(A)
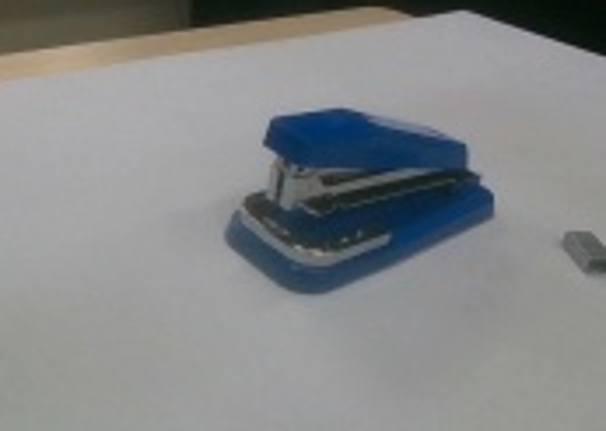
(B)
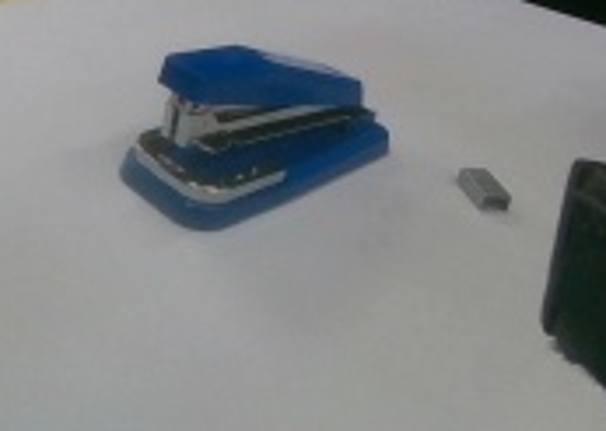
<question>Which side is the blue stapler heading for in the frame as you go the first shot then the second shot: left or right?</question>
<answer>Left</answer>
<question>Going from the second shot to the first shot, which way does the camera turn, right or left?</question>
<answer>Left</answer>
